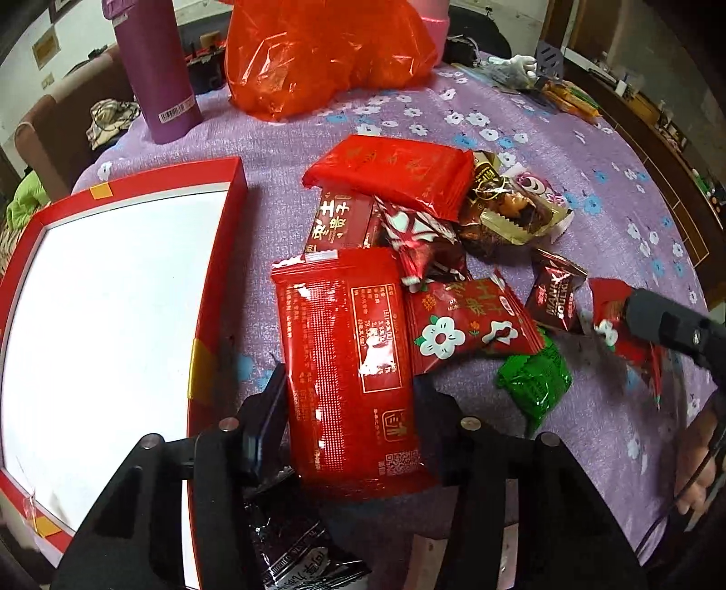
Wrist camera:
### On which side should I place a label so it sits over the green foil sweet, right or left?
right

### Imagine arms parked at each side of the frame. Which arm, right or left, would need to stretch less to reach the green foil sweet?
right

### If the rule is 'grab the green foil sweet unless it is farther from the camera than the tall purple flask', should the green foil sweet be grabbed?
yes

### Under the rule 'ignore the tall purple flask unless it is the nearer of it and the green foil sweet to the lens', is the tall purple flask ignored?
yes

